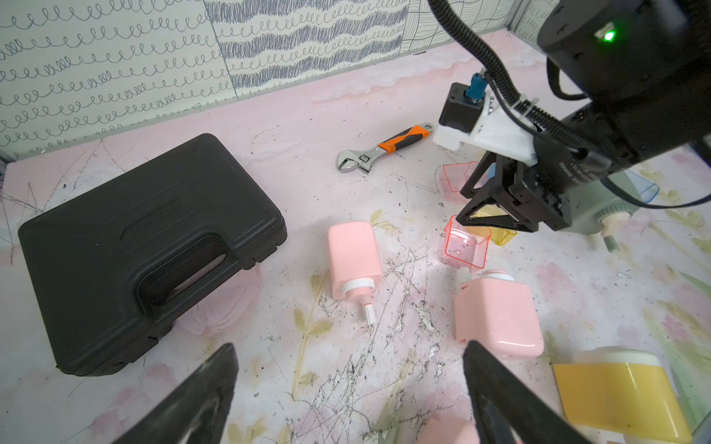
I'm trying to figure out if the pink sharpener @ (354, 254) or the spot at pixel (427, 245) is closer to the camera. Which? pink sharpener @ (354, 254)
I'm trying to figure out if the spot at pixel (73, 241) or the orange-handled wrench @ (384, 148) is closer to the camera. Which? spot at pixel (73, 241)
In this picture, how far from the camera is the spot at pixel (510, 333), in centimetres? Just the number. 22.9
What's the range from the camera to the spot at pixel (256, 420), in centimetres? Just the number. 25.2
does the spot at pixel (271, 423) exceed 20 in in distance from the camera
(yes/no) No
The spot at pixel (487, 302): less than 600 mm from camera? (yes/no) Yes
